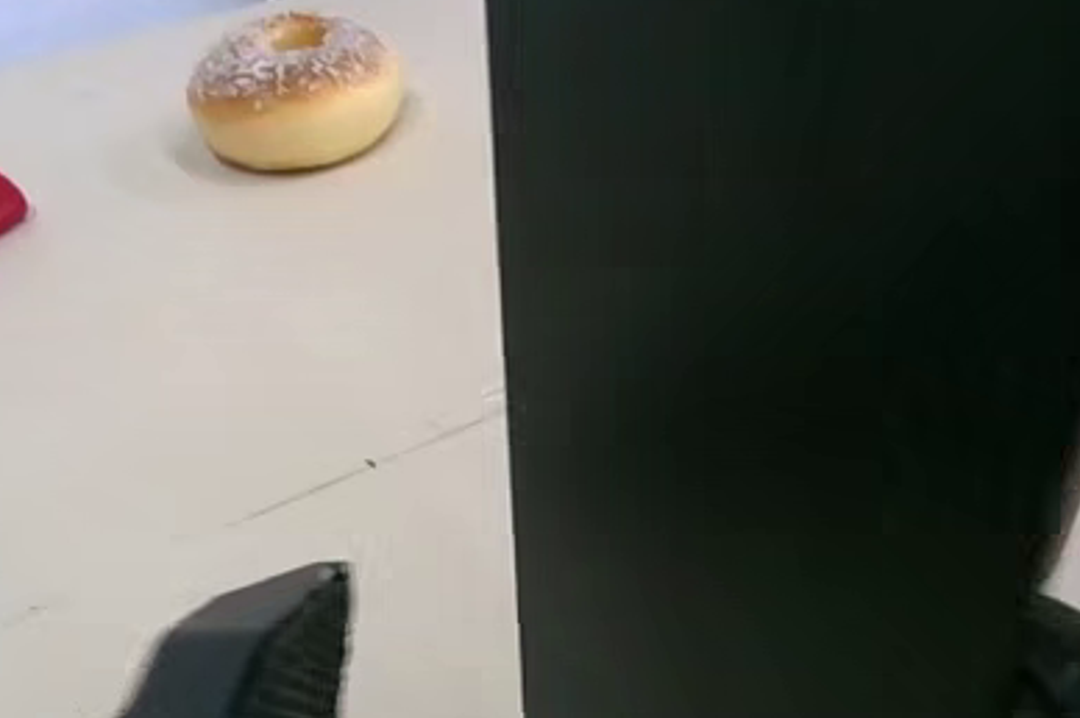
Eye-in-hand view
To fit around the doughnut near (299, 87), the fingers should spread 78 mm.
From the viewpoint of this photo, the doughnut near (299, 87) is 385 mm away.
